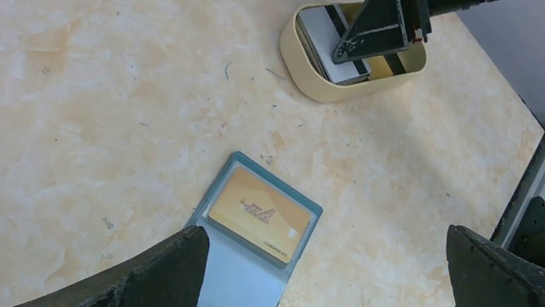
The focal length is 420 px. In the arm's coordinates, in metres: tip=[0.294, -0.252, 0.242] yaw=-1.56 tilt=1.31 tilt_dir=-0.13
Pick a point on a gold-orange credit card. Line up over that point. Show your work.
Gold-orange credit card: pixel (254, 210)
Going straight down, the gripper lands at: (195, 305)
Error right in the picture ≈ 0.040 m
Error up in the picture ≈ 0.085 m
Picture right, in the arm's axes = (cos(yaw), sin(yaw)) = (cos(-1.56), sin(-1.56)) = (0.011, -1.000)
Picture up, in the arm's axes = (-sin(yaw), cos(yaw)) = (1.000, 0.011)
Move = error right · picture right + error up · picture up = 0.040 · (0.011, -1.000) + 0.085 · (1.000, 0.011) = (0.085, -0.039) m
Target = tip + move = (0.294, -0.252) + (0.085, -0.039) = (0.379, -0.291) m
Length of the move = √(0.085² + (-0.039)²) = 0.094 m
Lined up to begin with (within 0.02 m)? 0.094 ≥ 0.02, so no
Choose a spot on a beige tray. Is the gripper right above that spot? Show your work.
Beige tray: pixel (319, 90)
Going straight down, the gripper lands at: (195, 305)
Error right in the picture ≈ 0.098 m
Error up in the picture ≈ 0.226 m
Picture right, in the arm's axes = (cos(yaw), sin(yaw)) = (cos(-1.56), sin(-1.56)) = (0.011, -1.000)
Picture up, in the arm's axes = (-sin(yaw), cos(yaw)) = (1.000, 0.011)
Move = error right · picture right + error up · picture up = 0.098 · (0.011, -1.000) + 0.226 · (1.000, 0.011) = (0.227, -0.096) m
Target = tip + move = (0.294, -0.252) + (0.227, -0.096) = (0.521, -0.348) m
Length of the move = √(0.227² + (-0.096)²) = 0.246 m
Lined up (within 0.02 m)? 0.246 ≥ 0.02, so no
